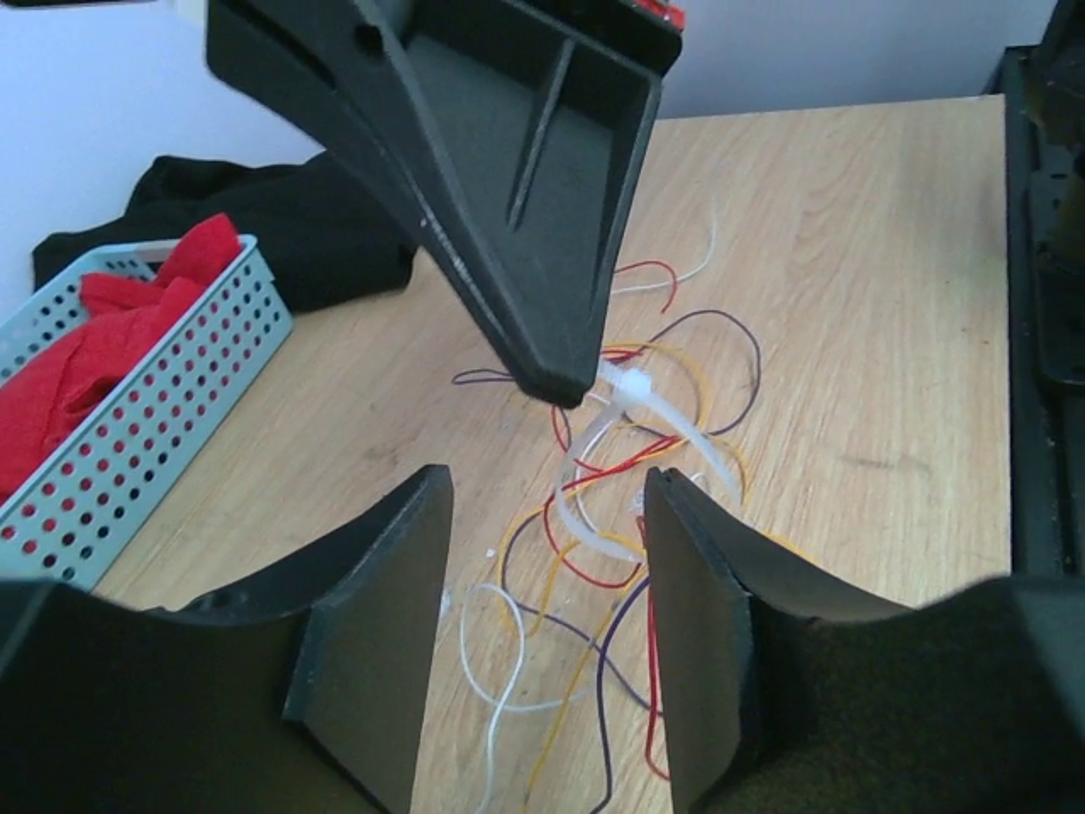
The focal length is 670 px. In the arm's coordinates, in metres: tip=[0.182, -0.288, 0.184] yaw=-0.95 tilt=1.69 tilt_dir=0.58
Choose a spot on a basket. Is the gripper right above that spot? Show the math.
Basket: at (89, 499)
Where the gripper would land: (648, 761)
Gap right in the picture ≈ -0.322 m
Gap up in the picture ≈ 0.162 m
Picture right, in the arm's axes = (cos(yaw), sin(yaw)) = (cos(-0.95), sin(-0.95)) = (0.582, -0.813)
Picture up, in the arm's axes = (-sin(yaw), cos(yaw)) = (0.813, 0.582)
Move = gap right × picture right + gap up × picture up = -0.322 × (0.582, -0.813) + 0.162 × (0.813, 0.582) = (-0.056, 0.356) m
New position = tip + move = (0.182, -0.288) + (-0.056, 0.356) = (0.126, 0.068) m
Length of the move = √((-0.056)² + 0.356²) = 0.360 m
Lined up (within 0.02 m)? 0.360 ≥ 0.02, so no
